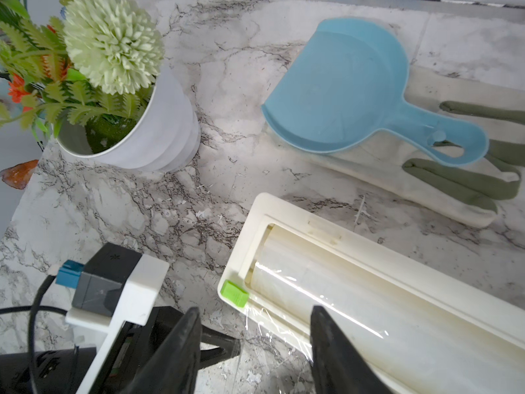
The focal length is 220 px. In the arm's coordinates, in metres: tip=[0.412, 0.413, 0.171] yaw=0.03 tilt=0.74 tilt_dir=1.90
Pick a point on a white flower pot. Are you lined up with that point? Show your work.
White flower pot: pixel (161, 144)
Going straight down, the gripper lands at: (278, 290)
Error right in the picture ≈ -0.116 m
Error up in the picture ≈ 0.127 m
Picture right, in the arm's axes = (cos(yaw), sin(yaw)) = (cos(0.03), sin(0.03)) = (1.000, 0.030)
Picture up, in the arm's axes = (-sin(yaw), cos(yaw)) = (-0.030, 1.000)
Move = error right * picture right + error up * picture up = -0.116 * (1.000, 0.030) + 0.127 * (-0.030, 1.000) = (-0.120, 0.124) m
New position = tip + move = (0.412, 0.413) + (-0.120, 0.124) = (0.292, 0.537) m
Distance to move = sqrt((-0.120)^2 + 0.124^2) = 0.173 m
Lined up (within 0.02 m)? 0.173 >= 0.02, so no
